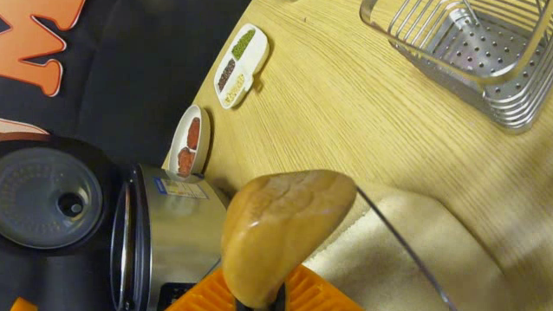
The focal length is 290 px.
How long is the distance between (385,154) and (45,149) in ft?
1.301

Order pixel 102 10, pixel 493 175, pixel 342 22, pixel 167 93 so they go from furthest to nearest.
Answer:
pixel 167 93 → pixel 102 10 → pixel 342 22 → pixel 493 175

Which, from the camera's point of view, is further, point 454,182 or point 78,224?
point 78,224

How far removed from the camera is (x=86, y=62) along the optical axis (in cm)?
53.1

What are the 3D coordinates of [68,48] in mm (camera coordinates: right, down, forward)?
(-497, -284, 481)

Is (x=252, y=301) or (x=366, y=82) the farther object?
(x=366, y=82)

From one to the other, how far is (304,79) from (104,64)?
526mm

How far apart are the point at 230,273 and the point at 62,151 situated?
335mm

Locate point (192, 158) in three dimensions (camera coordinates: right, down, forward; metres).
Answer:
(-0.175, 0.010, 0.568)

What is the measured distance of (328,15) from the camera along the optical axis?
0.323 m

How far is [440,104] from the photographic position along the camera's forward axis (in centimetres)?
19.0

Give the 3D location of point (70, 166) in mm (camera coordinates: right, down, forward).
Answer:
(-281, 24, 307)

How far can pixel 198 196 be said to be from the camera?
0.275m

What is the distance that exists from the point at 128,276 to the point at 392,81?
305 millimetres

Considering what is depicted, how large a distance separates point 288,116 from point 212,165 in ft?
0.752

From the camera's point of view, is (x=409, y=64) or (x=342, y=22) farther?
(x=342, y=22)

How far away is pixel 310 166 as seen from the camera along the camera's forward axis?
0.308 metres

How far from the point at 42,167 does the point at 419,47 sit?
47.1 centimetres

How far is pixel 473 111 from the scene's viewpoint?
165 millimetres

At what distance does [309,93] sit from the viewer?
0.331 metres

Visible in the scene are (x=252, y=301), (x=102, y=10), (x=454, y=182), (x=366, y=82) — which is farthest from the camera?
(x=102, y=10)

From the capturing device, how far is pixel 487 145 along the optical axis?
15.4 cm

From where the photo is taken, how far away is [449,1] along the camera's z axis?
0.574 feet
